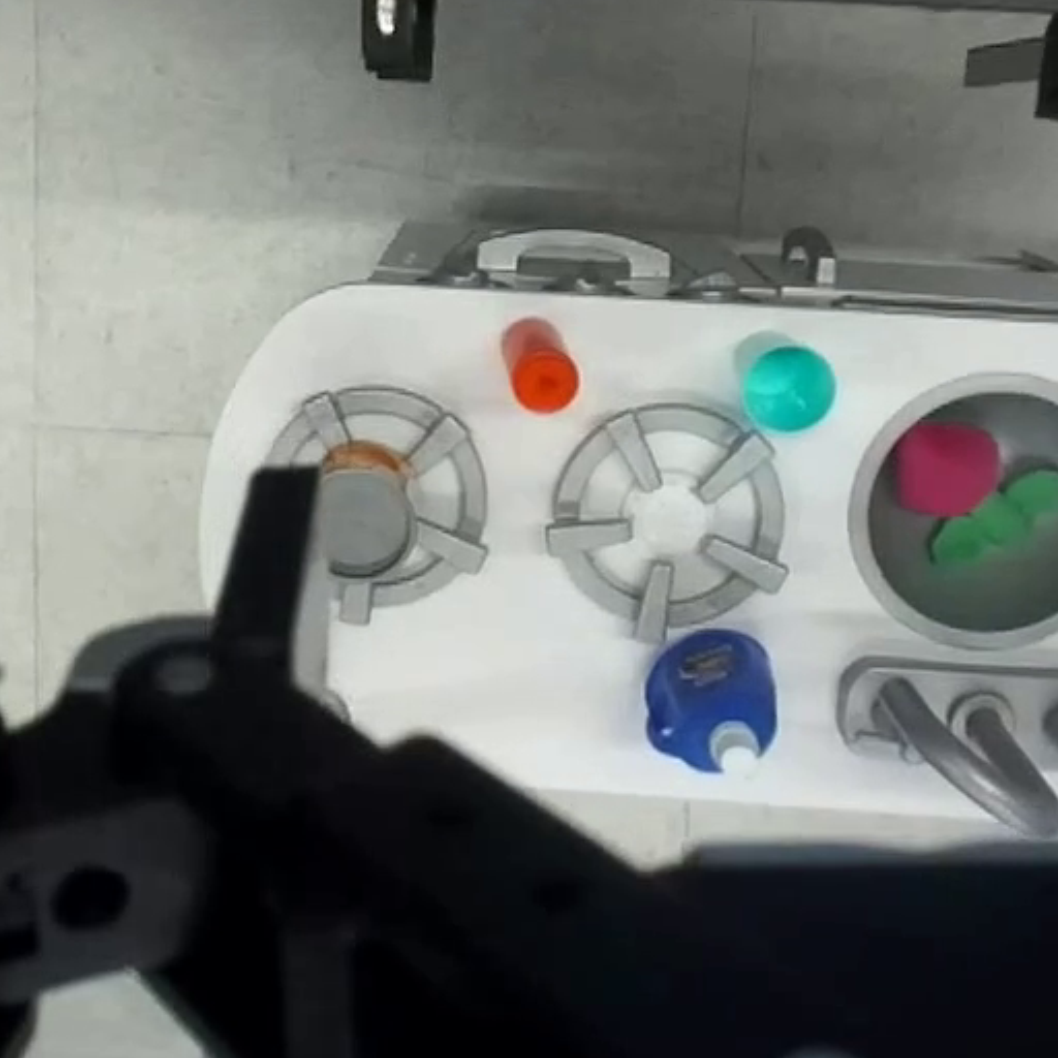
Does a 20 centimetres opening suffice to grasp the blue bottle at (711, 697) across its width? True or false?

True.

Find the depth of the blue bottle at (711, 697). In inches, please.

33.2

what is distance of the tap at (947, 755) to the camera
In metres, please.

0.818

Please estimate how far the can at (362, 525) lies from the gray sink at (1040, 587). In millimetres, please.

390

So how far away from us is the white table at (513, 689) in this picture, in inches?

35.7

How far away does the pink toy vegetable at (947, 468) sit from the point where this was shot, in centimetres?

86.2

